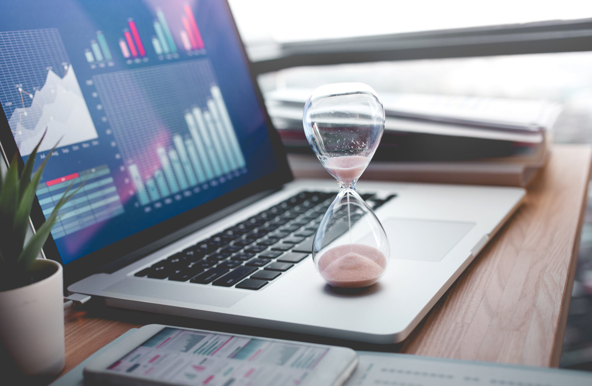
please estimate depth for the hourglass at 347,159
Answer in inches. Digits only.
20.5

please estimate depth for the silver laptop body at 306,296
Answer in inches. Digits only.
21.0

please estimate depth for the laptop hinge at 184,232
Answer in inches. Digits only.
27.1

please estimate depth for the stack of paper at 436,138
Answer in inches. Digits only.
32.4

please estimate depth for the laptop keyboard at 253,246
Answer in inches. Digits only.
25.0

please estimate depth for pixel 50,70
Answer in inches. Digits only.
23.7

